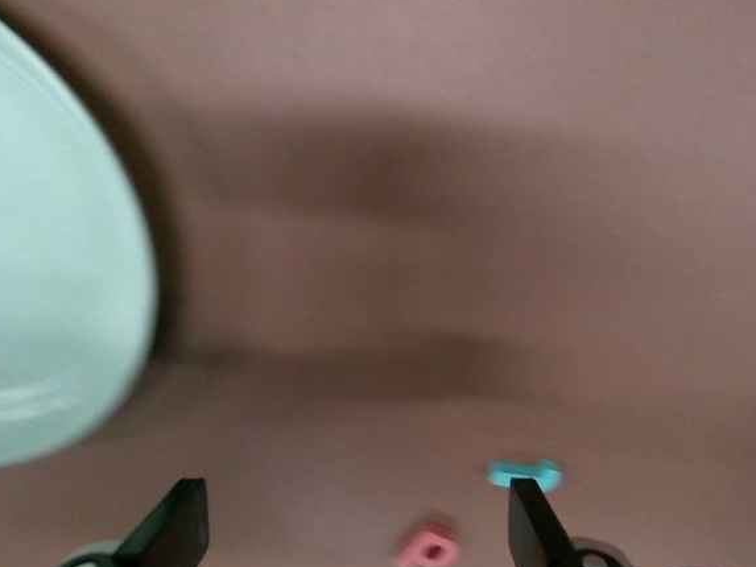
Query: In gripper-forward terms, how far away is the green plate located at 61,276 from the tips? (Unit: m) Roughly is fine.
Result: 0.05 m
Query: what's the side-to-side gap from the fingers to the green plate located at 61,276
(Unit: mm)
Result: left: 126 mm
